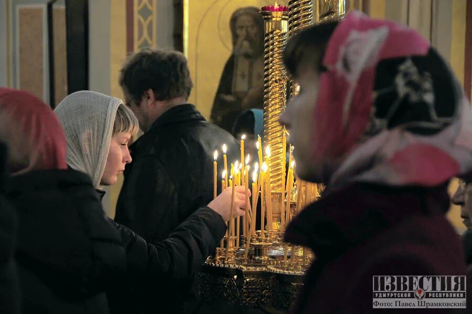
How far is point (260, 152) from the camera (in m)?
3.665
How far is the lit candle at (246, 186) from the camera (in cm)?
357.2
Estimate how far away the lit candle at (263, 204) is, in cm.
368.1
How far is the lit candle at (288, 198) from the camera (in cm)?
358.1
